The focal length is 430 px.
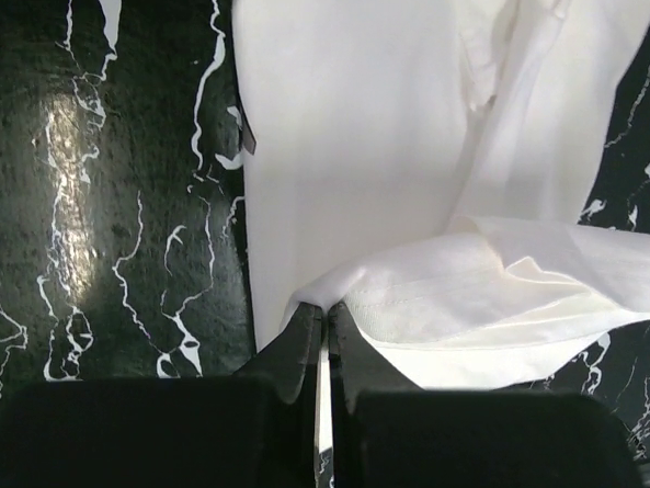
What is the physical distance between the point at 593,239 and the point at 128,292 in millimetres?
224

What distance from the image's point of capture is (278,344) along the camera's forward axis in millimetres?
97

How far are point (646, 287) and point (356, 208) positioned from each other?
0.467 ft

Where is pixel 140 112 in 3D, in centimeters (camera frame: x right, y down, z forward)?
(-8.1, -5.8, 18.9)

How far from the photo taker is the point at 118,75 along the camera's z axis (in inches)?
7.13

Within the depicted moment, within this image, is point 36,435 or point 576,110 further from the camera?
point 576,110

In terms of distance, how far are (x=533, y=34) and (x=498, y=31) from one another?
1.8cm

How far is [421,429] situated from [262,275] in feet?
0.687

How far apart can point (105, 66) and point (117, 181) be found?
4.9 cm

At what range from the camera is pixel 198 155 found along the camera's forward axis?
0.203 meters

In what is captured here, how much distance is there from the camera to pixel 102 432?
3.1cm

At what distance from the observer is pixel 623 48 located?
24.5cm

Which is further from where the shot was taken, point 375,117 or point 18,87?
point 375,117

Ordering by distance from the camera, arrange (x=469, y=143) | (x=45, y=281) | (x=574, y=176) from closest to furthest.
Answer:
(x=45, y=281)
(x=469, y=143)
(x=574, y=176)

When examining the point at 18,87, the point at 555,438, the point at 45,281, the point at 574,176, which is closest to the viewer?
the point at 555,438

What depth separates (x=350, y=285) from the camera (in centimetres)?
14.1

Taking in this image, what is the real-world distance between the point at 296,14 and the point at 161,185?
9.9cm

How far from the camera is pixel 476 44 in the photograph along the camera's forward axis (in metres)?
0.221

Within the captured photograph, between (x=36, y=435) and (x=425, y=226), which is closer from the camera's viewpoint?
(x=36, y=435)

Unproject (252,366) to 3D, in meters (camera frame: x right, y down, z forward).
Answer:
(-0.014, 0.025, 0.085)

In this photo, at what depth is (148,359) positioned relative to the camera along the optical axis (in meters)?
0.236

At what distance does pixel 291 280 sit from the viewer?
243mm

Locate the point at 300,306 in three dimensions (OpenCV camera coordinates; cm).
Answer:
(-0.7, 1.9, 13.2)
